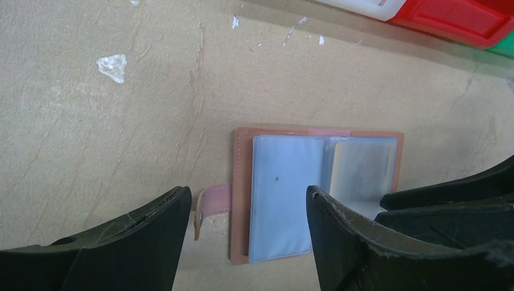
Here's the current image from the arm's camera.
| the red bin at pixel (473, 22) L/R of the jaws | right |
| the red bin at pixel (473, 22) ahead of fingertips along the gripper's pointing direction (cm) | 13.5 |
